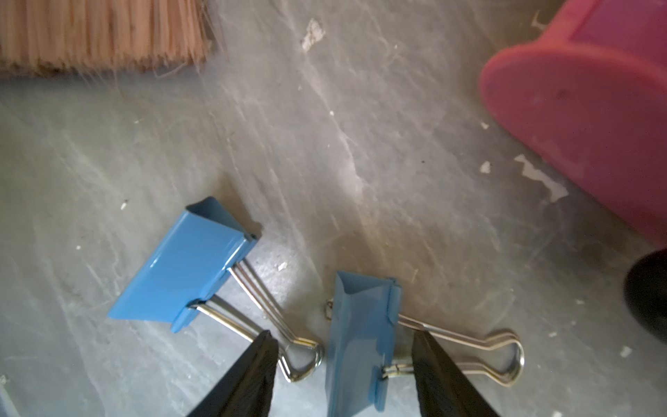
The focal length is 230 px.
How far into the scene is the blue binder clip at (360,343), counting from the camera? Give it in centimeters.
approx. 8.5 centimeters
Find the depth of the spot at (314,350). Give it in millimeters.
approx. 105 millimeters
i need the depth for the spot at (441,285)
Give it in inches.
approx. 3.8 inches
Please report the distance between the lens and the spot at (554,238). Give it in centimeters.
approx. 9.2 centimeters
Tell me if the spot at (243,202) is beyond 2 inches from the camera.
yep
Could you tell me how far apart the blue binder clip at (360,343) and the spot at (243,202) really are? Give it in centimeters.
approx. 6.9 centimeters
